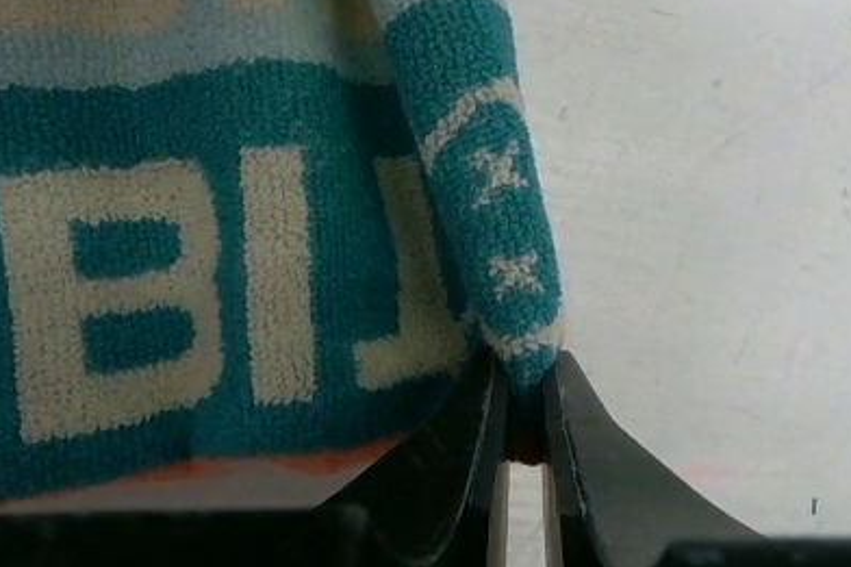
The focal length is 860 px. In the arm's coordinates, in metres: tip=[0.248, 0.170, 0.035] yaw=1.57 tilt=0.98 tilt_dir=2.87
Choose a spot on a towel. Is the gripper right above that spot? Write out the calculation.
Towel: pixel (181, 190)
Going straight down, the gripper lands at: (486, 365)
Gap right in the image: about -0.057 m
Gap up in the image: about 0.032 m
Image right, in the arm's axes = (cos(yaw), sin(yaw)) = (cos(1.57), sin(1.57)) = (0.001, 1.000)
Image up, in the arm's axes = (-sin(yaw), cos(yaw)) = (-1.000, 0.001)
Move = gap right * image right + gap up * image up = -0.057 * (0.001, 1.000) + 0.032 * (-1.000, 0.001) = (-0.032, -0.057) m
Goal = tip + move = (0.248, 0.170) + (-0.032, -0.057) = (0.216, 0.113) m
Distance to move = sqrt((-0.032)^2 + (-0.057)^2) = 0.065 m
Lined up (within 0.02 m)? 0.065 >= 0.02, so no
